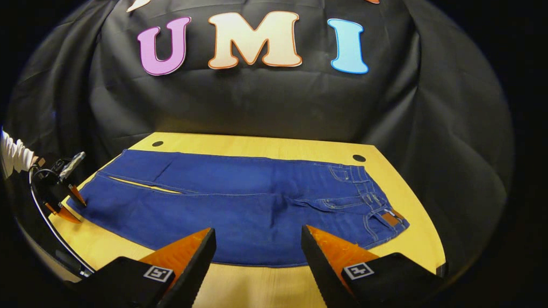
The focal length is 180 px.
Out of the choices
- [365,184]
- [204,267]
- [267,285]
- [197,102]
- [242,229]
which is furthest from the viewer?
[197,102]

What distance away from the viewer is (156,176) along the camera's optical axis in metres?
0.40

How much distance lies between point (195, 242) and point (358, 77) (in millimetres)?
680

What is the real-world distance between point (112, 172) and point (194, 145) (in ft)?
1.08

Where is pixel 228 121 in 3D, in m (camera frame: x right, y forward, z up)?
(-0.170, 0.625, 0.139)

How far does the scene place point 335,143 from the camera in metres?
0.66

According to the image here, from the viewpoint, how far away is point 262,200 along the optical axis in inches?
14.05

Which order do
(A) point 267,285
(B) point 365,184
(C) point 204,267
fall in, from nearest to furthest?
(C) point 204,267
(A) point 267,285
(B) point 365,184

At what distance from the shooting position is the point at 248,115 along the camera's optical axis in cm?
61.0

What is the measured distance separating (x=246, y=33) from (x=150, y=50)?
1.308 feet

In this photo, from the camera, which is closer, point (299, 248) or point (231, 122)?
point (299, 248)

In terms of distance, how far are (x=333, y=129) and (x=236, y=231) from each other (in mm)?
535

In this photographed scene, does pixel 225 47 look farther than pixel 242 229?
Yes

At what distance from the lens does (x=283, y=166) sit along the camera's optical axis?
0.49 meters

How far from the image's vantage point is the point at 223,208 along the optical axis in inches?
12.95

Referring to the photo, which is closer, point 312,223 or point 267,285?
point 267,285

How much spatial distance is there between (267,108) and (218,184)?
0.35 meters

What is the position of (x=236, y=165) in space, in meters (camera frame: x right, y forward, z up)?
(-0.106, 0.481, -0.037)

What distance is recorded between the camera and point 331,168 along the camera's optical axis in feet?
1.59

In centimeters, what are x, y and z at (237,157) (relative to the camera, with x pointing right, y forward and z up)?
(-11.3, 52.3, -1.1)

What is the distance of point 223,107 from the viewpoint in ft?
1.95

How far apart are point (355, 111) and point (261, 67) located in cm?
38.7

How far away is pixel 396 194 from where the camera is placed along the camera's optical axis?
0.38m
